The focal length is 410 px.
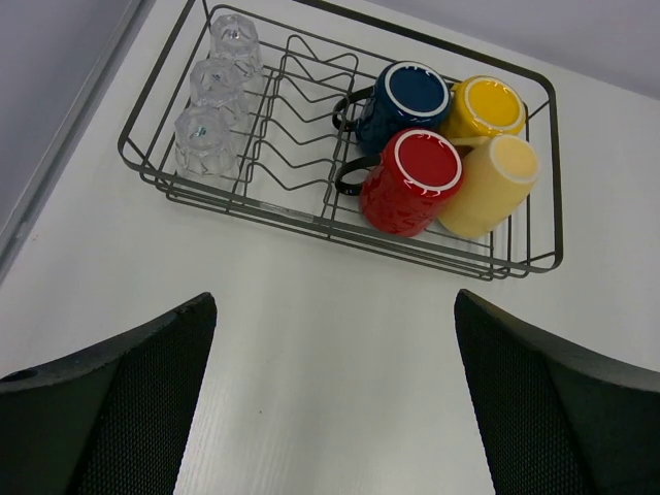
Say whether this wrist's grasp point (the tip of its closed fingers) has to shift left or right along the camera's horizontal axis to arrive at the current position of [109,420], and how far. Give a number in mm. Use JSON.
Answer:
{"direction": "left", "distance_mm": 45}

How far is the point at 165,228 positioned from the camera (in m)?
0.42

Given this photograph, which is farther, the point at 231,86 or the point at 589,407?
the point at 231,86

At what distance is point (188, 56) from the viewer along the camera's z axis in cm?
50.1

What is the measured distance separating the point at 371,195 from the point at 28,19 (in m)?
0.39

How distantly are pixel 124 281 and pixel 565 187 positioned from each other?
562mm

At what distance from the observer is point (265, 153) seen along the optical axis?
1.556 ft

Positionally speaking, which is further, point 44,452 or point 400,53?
point 400,53

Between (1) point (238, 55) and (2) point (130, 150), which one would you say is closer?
(1) point (238, 55)

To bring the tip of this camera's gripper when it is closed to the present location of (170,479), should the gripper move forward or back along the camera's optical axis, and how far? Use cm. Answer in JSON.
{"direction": "back", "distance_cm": 3.8}

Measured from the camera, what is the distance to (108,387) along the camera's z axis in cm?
8.3

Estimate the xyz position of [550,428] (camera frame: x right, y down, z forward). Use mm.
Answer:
(42, 36, 79)

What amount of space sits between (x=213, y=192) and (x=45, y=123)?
0.23 meters

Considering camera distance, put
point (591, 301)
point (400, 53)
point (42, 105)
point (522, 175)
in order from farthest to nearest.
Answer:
1. point (400, 53)
2. point (591, 301)
3. point (42, 105)
4. point (522, 175)

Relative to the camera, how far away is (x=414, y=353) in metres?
0.42

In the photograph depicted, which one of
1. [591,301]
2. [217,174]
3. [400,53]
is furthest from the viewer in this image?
[400,53]

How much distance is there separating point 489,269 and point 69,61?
547mm

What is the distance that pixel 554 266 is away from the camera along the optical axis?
1.218 feet

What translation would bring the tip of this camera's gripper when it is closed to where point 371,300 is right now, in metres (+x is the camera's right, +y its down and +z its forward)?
(0.040, 0.037, 0.287)

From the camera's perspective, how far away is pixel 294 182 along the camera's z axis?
46.8 cm

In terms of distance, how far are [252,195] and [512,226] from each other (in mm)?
324

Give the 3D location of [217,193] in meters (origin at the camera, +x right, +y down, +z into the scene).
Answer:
(-0.111, -0.052, 0.377)

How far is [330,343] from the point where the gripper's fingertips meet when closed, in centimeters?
27.2

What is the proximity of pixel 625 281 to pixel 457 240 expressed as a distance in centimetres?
23.9

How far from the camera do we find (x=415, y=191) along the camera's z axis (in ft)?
1.21

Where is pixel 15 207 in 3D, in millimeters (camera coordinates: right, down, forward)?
(-330, -43, 411)

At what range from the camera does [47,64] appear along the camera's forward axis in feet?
1.44
